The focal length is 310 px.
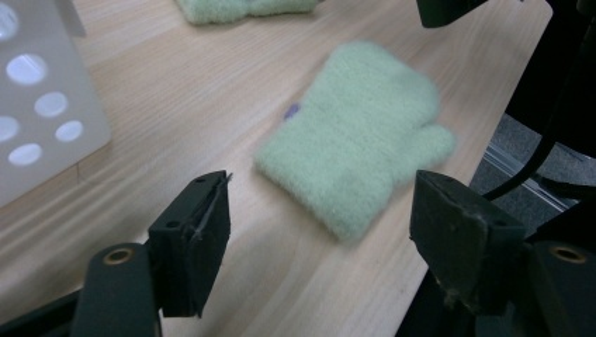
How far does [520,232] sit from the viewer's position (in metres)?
0.063

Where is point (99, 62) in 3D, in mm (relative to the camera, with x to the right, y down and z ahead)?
(-102, -55, 155)

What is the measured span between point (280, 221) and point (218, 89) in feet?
0.265

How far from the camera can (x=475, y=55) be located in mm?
243

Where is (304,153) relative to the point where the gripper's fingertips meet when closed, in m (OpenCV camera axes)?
(-0.007, -0.014, 0.025)

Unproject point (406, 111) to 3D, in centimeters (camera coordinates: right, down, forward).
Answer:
(5.9, -3.1, 16.4)

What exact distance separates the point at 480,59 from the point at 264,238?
0.740ft

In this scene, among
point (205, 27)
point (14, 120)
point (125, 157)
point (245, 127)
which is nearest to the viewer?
point (14, 120)

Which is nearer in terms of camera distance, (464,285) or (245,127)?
(464,285)

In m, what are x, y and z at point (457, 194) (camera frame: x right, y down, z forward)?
(0.041, 0.007, 0.078)

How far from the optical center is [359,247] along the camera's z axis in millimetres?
140

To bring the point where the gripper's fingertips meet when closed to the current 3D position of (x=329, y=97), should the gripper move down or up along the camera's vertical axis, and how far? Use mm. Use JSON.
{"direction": "up", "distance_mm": 45}

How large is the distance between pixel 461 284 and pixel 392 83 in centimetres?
13.0

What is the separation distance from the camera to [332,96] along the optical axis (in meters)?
0.161

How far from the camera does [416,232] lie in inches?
3.64

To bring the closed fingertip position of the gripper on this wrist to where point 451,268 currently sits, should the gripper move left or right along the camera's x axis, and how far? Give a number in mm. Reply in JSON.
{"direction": "right", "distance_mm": 29}

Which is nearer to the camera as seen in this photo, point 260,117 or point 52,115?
point 52,115

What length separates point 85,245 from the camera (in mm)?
113

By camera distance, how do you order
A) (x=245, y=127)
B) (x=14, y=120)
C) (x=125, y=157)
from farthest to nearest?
1. (x=245, y=127)
2. (x=125, y=157)
3. (x=14, y=120)

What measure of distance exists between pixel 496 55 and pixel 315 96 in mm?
189

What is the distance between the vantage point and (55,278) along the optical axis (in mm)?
106

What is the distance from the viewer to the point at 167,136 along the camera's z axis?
0.144 meters

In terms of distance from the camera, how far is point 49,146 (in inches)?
4.26

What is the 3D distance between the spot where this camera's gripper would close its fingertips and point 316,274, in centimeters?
4.1

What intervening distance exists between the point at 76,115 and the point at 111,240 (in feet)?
0.158

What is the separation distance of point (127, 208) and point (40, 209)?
0.030m
